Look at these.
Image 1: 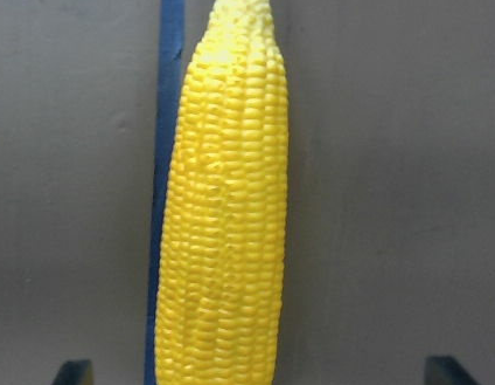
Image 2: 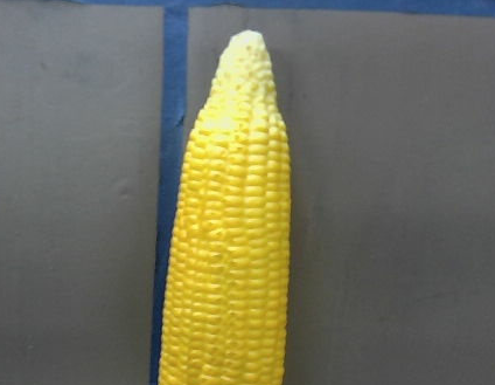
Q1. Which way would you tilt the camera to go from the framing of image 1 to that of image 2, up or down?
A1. Up

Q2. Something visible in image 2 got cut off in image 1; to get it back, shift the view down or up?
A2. Up

